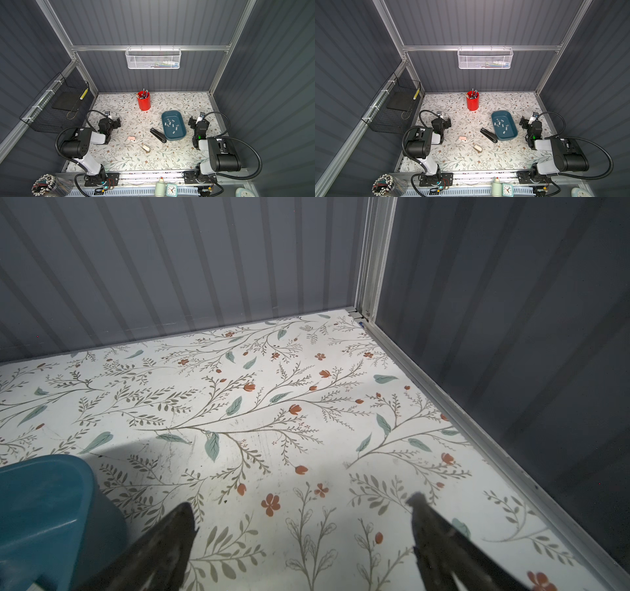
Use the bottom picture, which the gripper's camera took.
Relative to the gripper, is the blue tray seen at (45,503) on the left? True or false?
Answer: True.
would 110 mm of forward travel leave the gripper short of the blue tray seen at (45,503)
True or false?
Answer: False.
